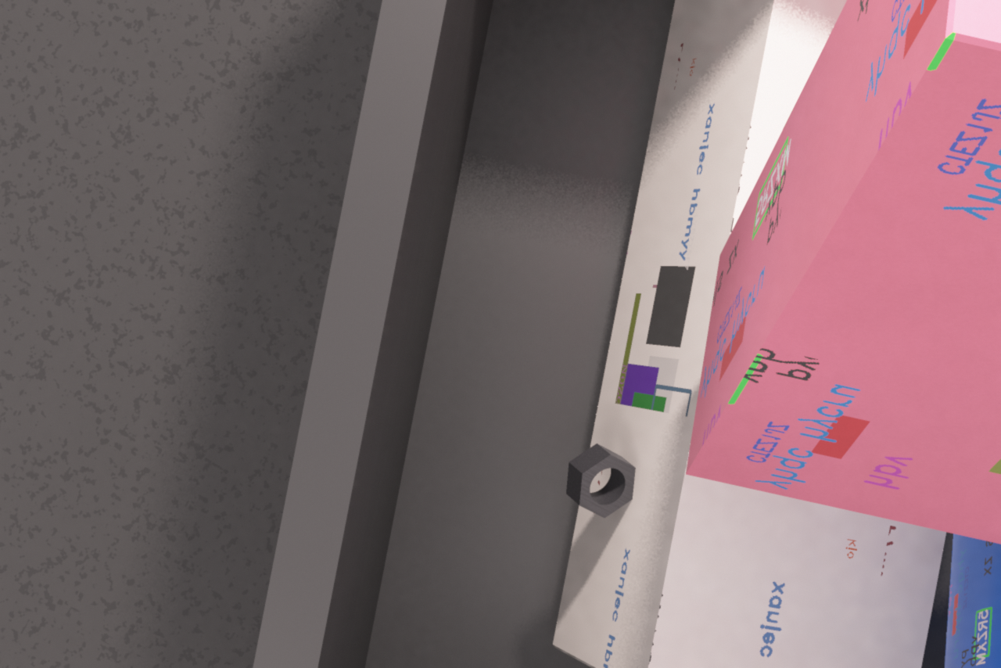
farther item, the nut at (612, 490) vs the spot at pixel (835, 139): the nut at (612, 490)
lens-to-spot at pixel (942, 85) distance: 30.9 cm
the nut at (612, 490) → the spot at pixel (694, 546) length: 3.7 cm
